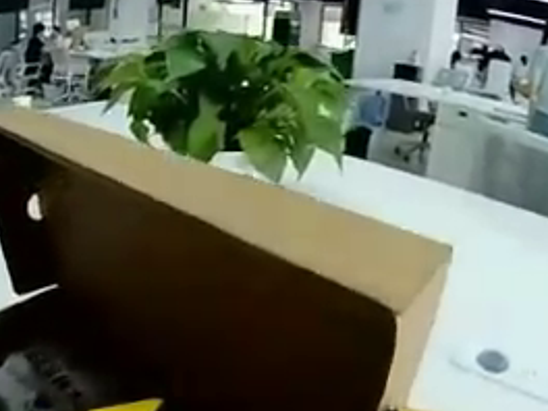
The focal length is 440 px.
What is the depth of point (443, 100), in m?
2.98
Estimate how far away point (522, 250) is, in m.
0.69
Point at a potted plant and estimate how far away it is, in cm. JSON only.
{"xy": [214, 94], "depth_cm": 57.5}
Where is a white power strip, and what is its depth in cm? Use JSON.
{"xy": [490, 364], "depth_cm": 41.2}
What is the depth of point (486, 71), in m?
4.82
